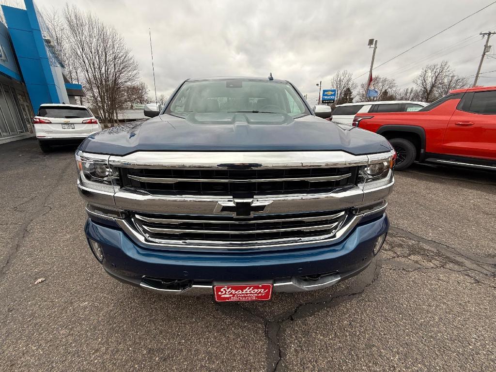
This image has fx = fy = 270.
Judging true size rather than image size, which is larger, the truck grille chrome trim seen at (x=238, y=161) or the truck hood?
truck hood
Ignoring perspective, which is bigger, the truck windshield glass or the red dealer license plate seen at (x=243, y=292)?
truck windshield glass
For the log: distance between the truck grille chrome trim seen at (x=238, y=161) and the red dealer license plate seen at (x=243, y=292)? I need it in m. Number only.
0.79
